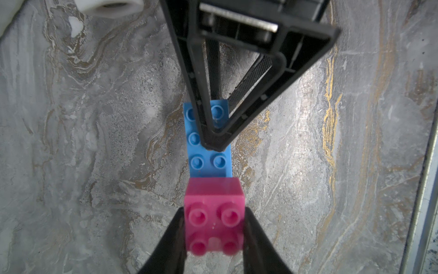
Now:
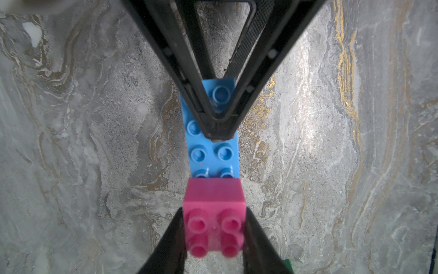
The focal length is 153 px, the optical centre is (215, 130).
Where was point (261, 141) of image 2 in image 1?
[249, 167]
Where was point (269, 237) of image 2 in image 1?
[239, 262]
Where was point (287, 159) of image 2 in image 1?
[268, 189]
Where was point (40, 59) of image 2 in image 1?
[73, 48]
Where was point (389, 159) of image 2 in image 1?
[357, 211]
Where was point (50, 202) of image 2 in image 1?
[36, 176]
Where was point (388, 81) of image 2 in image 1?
[363, 142]
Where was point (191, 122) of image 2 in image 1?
[193, 134]
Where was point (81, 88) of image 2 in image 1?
[102, 80]
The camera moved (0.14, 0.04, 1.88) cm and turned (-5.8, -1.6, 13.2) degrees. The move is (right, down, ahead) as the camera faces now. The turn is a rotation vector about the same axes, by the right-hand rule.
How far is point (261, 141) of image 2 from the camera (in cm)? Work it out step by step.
In image 1: (249, 167)
Lens distortion: small
Without the rotation = (249, 167) rotated by (5.8, 1.6, -13.2) degrees = (259, 142)
Shift in x = 259 - 261 = -2 px, too small to triangulate
Depth ≈ 17.1 cm
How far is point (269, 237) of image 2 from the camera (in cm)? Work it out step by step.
In image 1: (239, 262)
Lens distortion: small, but non-square pixels can throw off triangulation
Depth ≈ 21.1 cm
